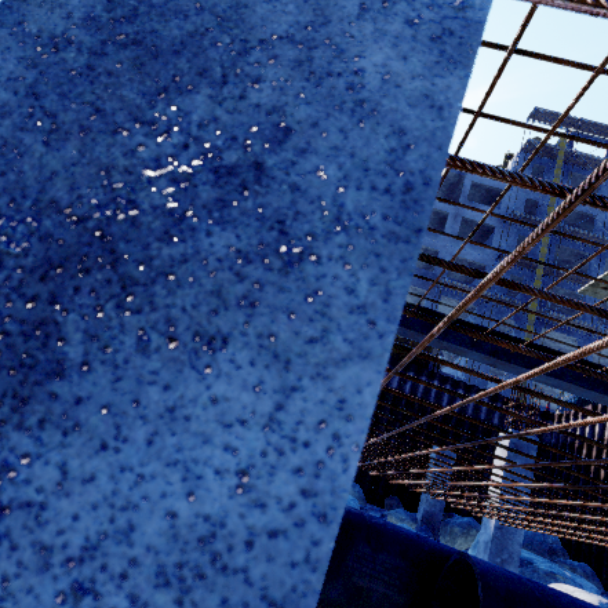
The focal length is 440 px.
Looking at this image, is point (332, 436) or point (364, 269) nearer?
point (332, 436)

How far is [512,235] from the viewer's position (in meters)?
39.5

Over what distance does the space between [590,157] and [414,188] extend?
4935cm

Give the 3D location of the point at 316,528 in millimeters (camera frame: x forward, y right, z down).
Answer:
(348, 9, 178)

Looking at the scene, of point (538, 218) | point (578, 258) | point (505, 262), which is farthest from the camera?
point (578, 258)

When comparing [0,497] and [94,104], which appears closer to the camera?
[0,497]

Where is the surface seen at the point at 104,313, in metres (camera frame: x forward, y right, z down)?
(0.40, -0.19, 0.01)

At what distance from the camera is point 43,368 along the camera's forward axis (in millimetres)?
383

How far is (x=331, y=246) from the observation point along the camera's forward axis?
0.44 meters

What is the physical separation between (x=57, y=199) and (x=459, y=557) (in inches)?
110

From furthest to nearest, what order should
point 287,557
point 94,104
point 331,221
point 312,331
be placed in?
point 94,104
point 331,221
point 312,331
point 287,557

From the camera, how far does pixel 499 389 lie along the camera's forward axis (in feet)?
7.48

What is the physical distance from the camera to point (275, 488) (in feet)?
1.17

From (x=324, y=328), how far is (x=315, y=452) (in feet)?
0.36

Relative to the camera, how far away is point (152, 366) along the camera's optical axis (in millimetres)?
389

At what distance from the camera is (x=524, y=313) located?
120ft

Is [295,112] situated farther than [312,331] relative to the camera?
Yes

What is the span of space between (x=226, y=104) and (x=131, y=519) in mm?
437

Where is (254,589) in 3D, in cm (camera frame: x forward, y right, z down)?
(33, -4, 22)

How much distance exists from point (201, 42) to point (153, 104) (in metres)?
0.11

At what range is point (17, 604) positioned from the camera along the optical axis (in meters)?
0.32

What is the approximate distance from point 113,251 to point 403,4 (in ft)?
1.56

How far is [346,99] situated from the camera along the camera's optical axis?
1.68 feet
